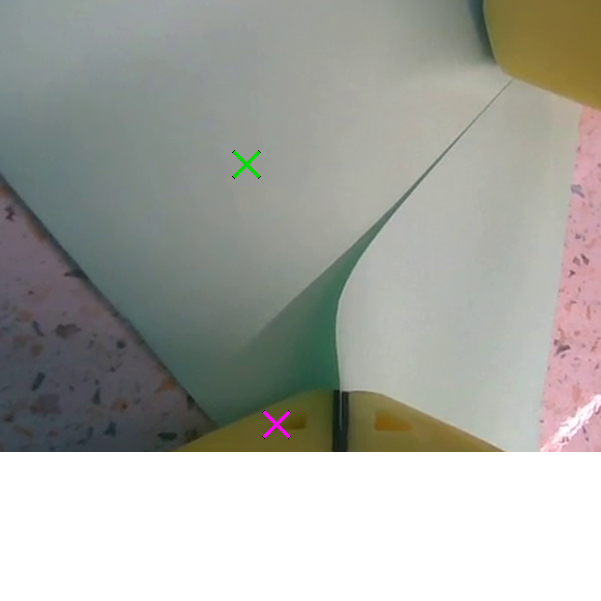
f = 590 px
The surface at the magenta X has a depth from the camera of 8 centimeters.
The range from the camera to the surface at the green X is 9 centimeters.
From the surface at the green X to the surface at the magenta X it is 4 centimeters.
